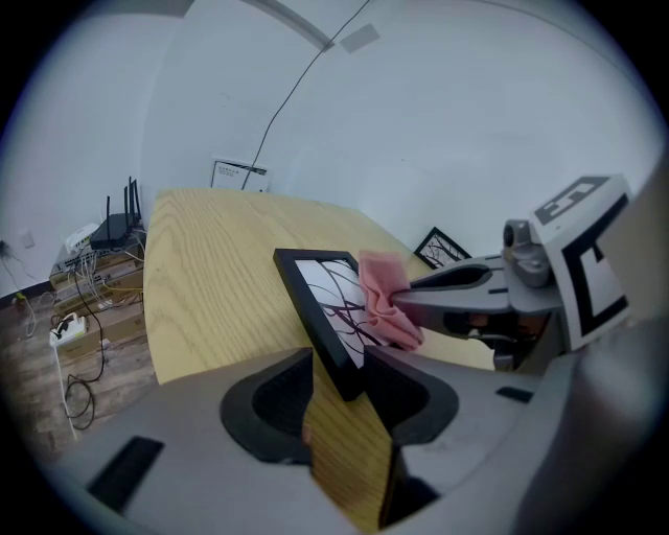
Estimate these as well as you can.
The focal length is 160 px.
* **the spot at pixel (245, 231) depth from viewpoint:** 186 mm
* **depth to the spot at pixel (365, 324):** 145 mm
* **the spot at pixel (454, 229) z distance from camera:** 415 mm
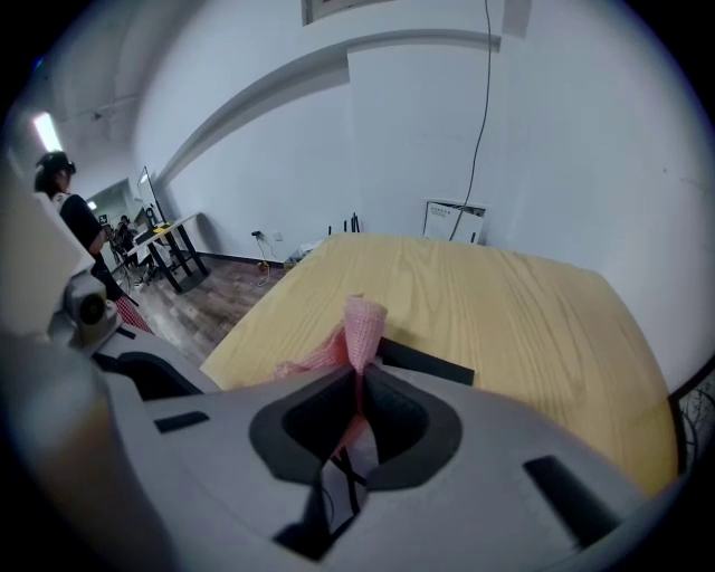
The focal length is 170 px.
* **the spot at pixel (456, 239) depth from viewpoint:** 699 mm
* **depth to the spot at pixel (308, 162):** 839 mm
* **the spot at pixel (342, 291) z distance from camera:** 197 mm
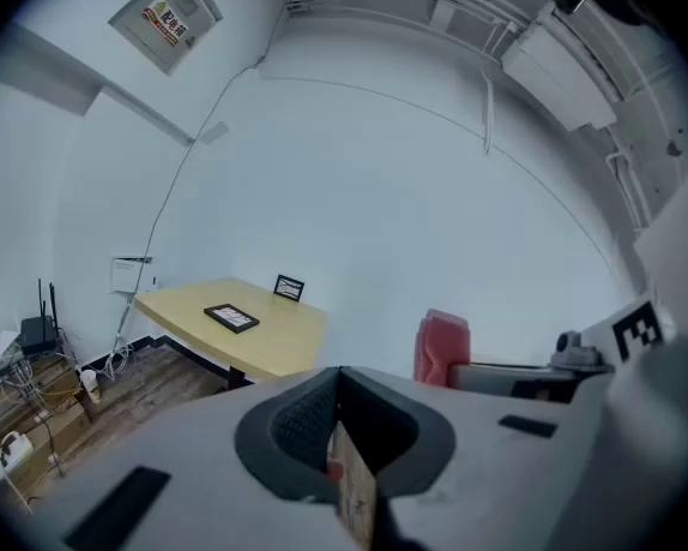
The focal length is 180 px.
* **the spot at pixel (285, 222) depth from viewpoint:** 929 mm
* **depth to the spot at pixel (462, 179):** 922 mm
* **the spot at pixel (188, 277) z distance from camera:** 942 mm
